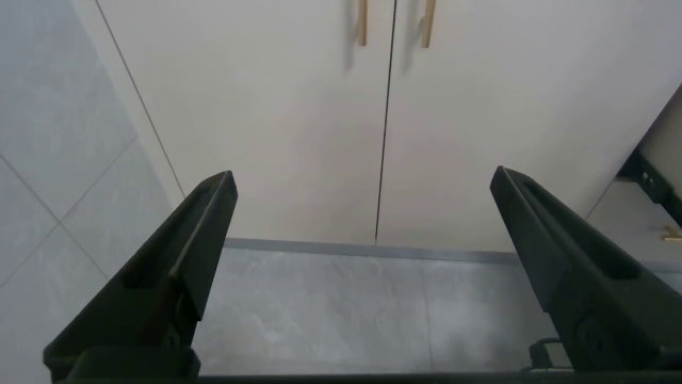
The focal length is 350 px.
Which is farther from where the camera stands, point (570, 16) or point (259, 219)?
point (259, 219)

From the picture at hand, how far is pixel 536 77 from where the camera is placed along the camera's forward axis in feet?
1.51

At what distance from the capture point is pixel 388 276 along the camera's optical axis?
32.06 inches

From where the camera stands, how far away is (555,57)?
43.7 cm

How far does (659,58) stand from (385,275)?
61.1cm

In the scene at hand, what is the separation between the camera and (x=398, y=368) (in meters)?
0.68

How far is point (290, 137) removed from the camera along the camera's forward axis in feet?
1.87

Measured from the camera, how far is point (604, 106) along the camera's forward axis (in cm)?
47.5

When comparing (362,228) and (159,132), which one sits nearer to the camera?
(159,132)

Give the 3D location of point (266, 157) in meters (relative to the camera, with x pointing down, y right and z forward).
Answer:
(-0.074, -0.122, 0.606)

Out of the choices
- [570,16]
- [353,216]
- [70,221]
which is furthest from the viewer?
[353,216]

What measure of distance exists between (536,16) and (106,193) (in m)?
0.65

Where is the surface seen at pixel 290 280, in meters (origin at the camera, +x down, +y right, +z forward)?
(0.190, -0.109, 0.814)

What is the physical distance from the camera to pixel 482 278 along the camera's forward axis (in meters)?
0.80

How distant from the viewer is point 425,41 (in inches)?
16.50

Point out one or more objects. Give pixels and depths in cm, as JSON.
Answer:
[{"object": "cabinet doors", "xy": [379, 107], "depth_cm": 51.6}]

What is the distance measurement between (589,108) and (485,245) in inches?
13.08

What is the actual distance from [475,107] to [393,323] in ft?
1.56
